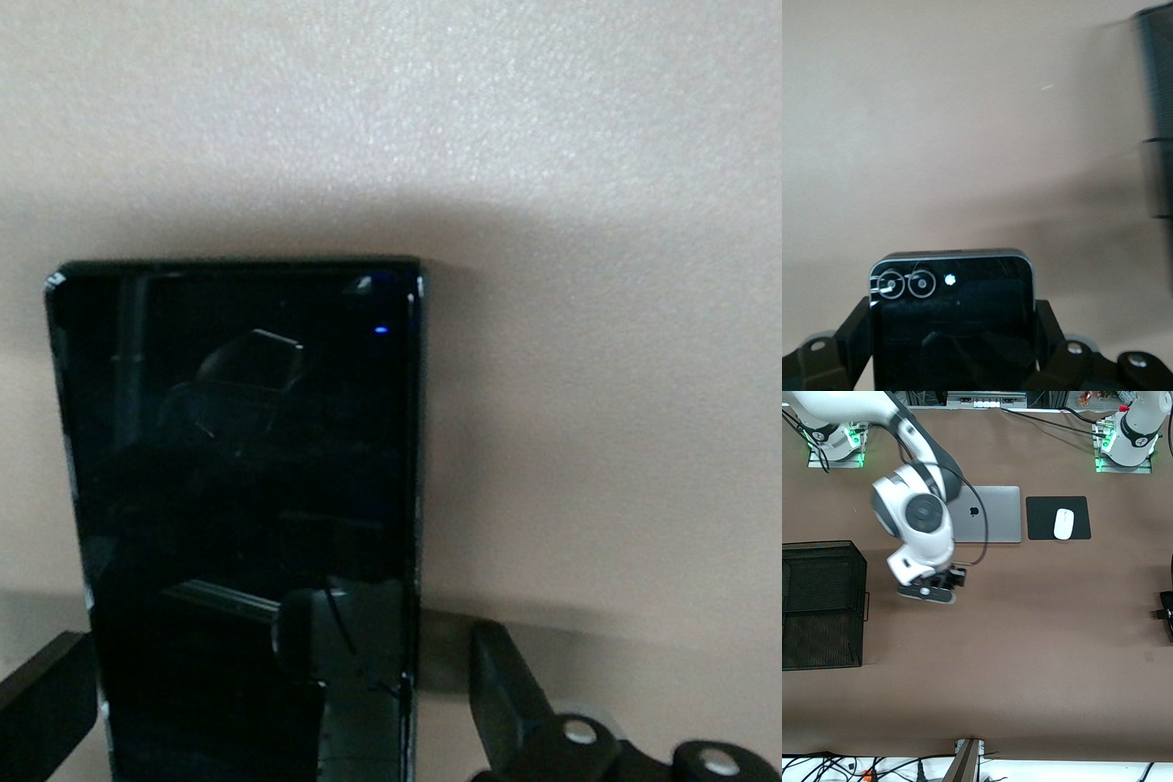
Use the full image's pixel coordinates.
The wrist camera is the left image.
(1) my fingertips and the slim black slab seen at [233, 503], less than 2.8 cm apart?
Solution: nope
